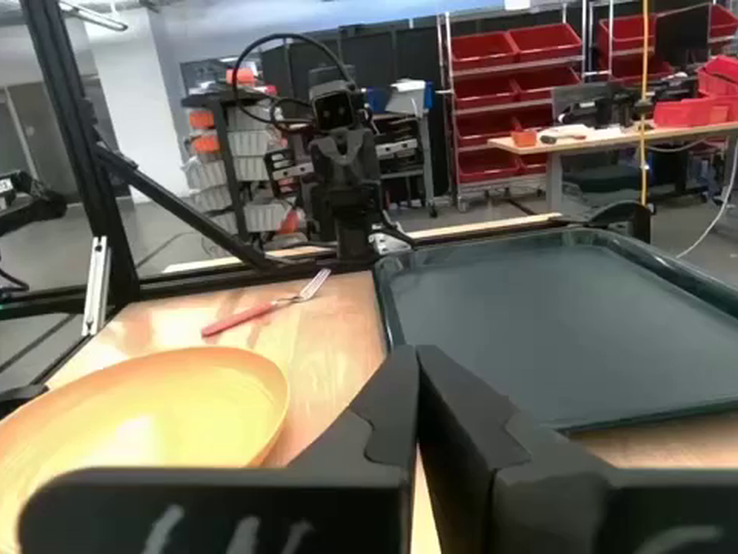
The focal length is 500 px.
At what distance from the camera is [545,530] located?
4.5cm

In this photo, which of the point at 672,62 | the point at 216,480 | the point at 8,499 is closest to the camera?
the point at 216,480

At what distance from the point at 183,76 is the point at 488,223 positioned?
450.8 cm

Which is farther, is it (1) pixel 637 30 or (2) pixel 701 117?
(1) pixel 637 30

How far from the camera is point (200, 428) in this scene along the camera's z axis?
1.332ft

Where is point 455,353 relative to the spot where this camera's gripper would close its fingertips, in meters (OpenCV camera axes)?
(0.073, 0.053, 0.365)

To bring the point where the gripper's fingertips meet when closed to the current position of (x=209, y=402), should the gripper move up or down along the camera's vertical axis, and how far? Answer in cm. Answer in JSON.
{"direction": "down", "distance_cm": 9.3}

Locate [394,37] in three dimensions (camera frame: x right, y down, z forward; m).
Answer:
(0.198, -1.878, 3.930)

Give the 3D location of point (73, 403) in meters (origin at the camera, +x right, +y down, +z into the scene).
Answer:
(-0.266, 0.114, 0.442)

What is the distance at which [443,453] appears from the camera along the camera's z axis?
8.0cm

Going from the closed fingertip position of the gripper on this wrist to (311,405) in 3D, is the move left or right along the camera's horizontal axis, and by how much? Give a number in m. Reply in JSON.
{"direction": "left", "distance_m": 0.058}

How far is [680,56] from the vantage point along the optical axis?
335.7 cm

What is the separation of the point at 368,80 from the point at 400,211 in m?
1.112

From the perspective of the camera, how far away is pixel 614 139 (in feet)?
7.543

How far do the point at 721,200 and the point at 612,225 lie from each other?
3.335m

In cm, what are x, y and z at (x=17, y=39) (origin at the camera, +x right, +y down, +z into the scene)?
(-304.5, -205.8, 427.5)

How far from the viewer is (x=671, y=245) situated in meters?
2.897

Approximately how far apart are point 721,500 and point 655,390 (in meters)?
0.403

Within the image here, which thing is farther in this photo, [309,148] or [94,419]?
[309,148]

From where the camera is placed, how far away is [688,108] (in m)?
2.366

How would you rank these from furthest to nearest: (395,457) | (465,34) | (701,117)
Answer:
(465,34)
(701,117)
(395,457)

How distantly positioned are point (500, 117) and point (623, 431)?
3.937 metres

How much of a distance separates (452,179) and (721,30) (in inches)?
86.06

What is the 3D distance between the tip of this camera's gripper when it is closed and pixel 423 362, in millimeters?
14

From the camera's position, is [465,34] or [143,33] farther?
[143,33]

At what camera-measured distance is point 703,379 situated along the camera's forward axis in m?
0.386

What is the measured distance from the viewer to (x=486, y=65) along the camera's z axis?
3765 millimetres
